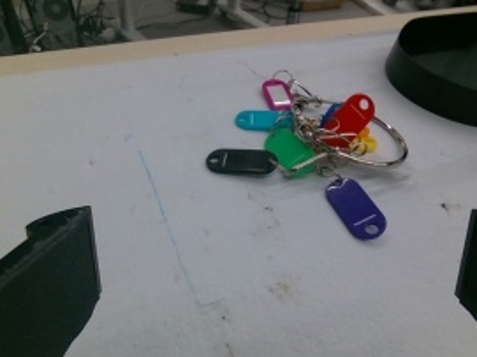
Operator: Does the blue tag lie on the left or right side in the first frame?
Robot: right
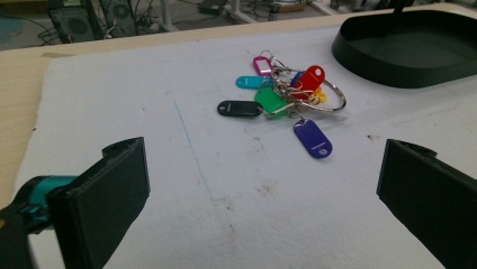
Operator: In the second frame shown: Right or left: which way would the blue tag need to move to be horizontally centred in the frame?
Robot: left
